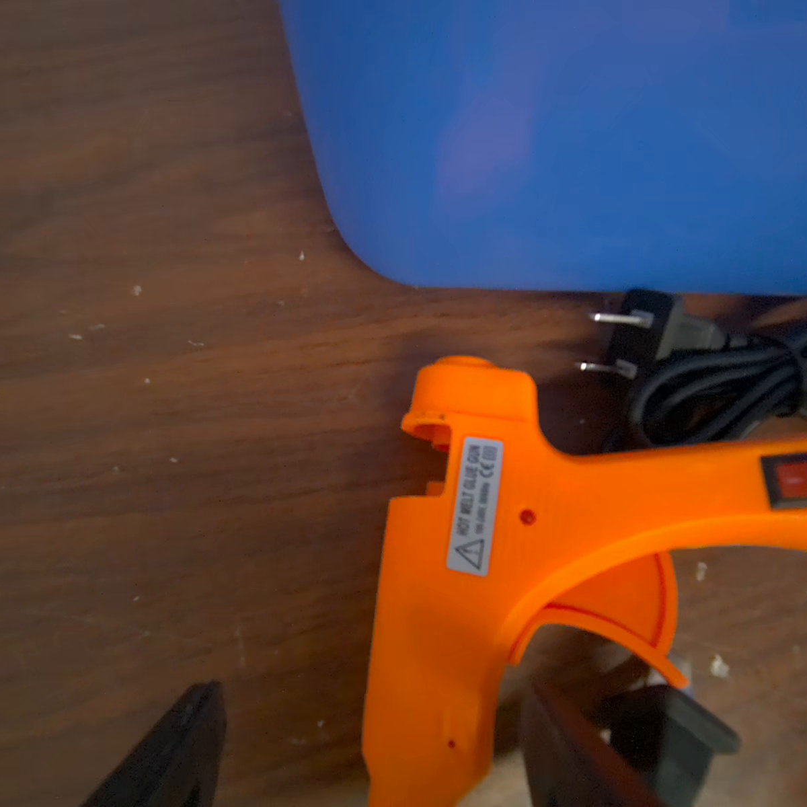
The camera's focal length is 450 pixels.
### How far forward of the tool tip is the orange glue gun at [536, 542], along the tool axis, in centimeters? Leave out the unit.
1.3

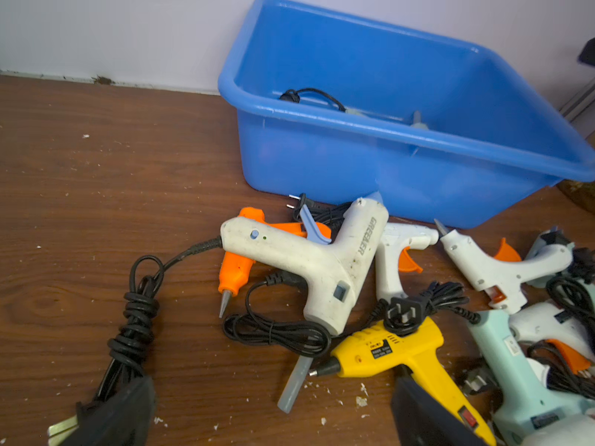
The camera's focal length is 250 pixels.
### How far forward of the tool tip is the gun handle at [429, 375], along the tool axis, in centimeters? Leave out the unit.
8.0

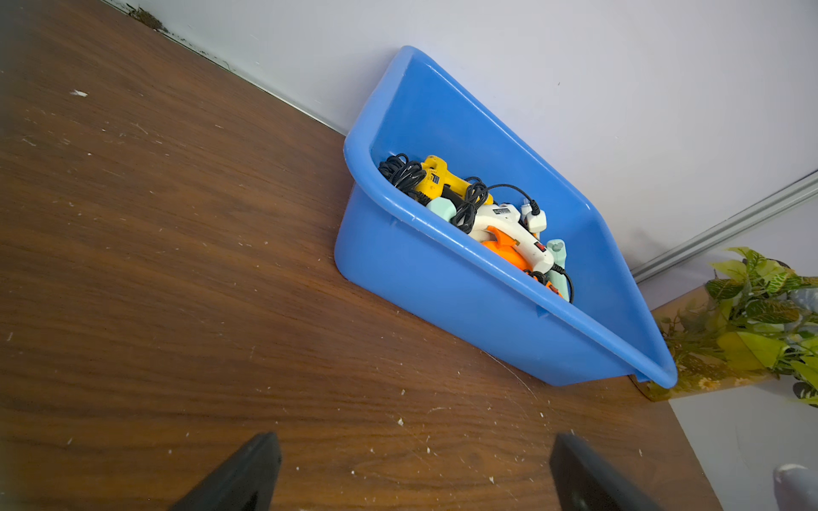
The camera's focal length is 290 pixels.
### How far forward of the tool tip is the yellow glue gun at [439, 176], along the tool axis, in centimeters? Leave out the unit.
32.1

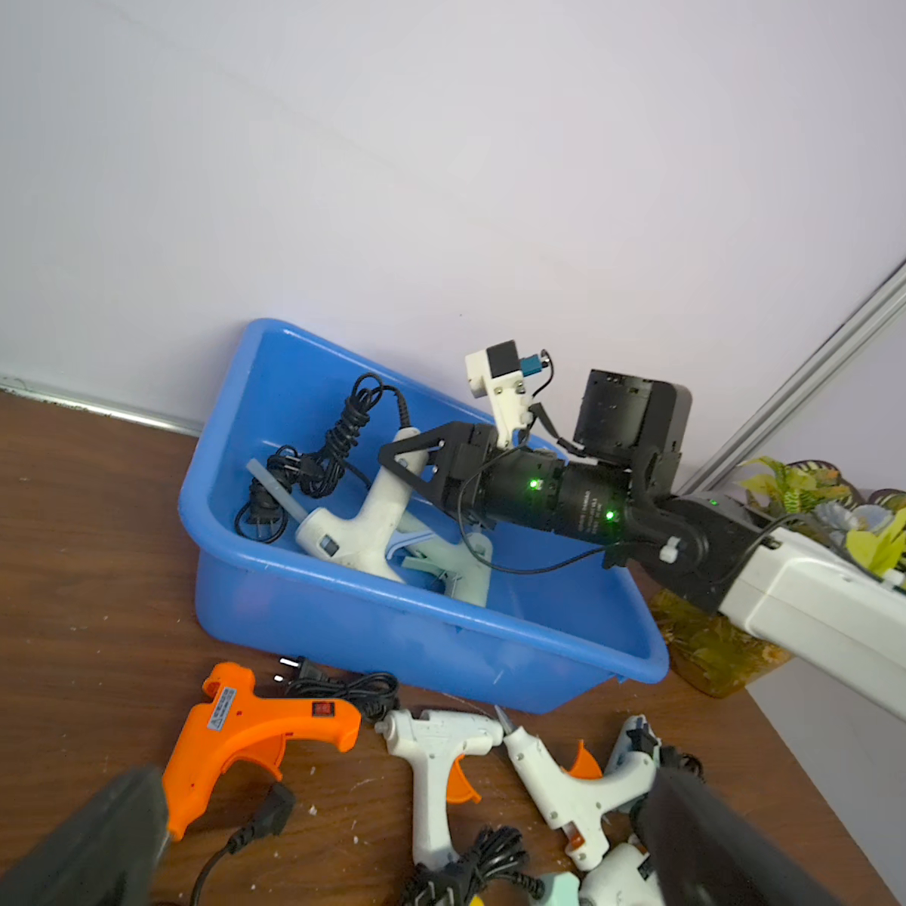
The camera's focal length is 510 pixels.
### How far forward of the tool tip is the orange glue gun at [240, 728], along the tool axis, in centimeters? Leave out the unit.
16.1

